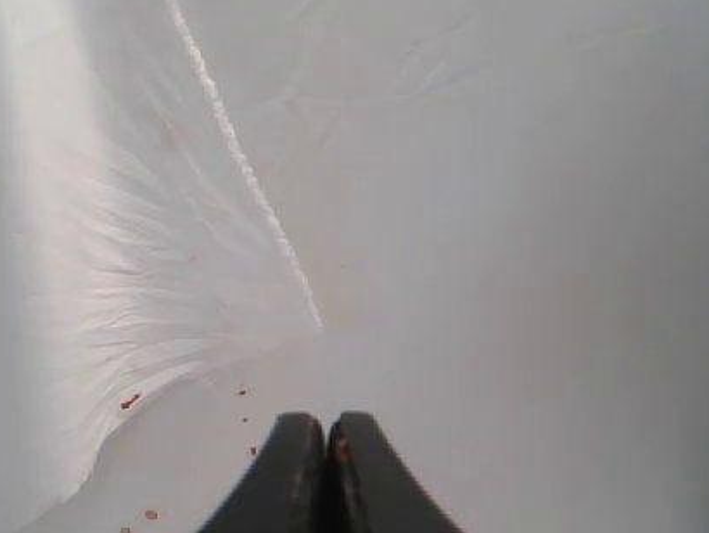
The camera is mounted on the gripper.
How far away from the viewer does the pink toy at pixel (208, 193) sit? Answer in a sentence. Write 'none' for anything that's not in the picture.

none

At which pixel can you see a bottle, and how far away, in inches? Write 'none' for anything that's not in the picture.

none

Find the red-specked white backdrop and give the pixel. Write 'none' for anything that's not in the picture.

(538, 161)

